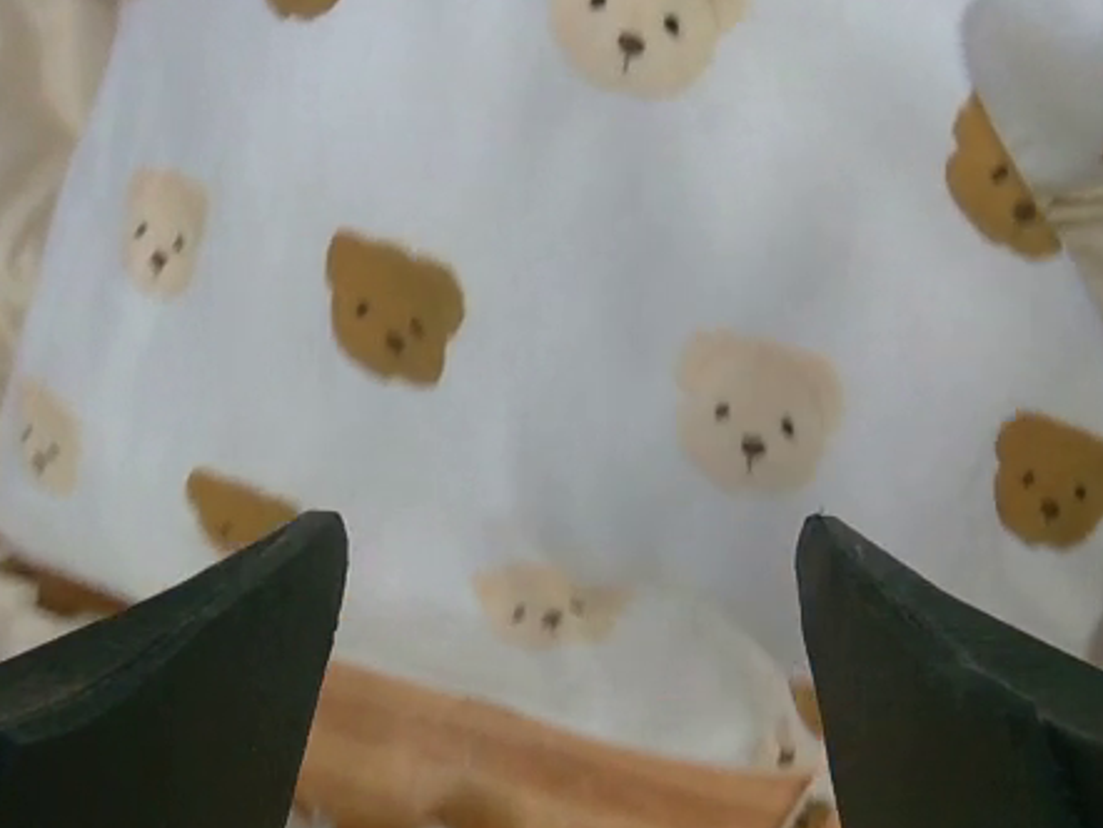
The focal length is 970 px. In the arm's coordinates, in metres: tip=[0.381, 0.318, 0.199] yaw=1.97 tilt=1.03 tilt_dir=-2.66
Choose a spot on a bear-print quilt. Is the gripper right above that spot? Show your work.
Bear-print quilt: at (557, 198)
Going straight down, the gripper lands at: (617, 549)
Error right in the image ≈ -0.008 m
Error up in the image ≈ 0.068 m
Image right, in the arm's axes = (cos(yaw), sin(yaw)) = (cos(1.97), sin(1.97)) = (-0.389, 0.921)
Image up, in the arm's axes = (-sin(yaw), cos(yaw)) = (-0.921, -0.389)
Move = error right · image right + error up · image up = -0.008 · (-0.389, 0.921) + 0.068 · (-0.921, -0.389) = (-0.060, -0.034) m
Goal = tip + move = (0.381, 0.318) + (-0.060, -0.034) = (0.321, 0.284) m
Distance to move = √((-0.060)² + (-0.034)²) = 0.069 m
Lined up (within 0.02 m)? 0.069 ≥ 0.02, so no
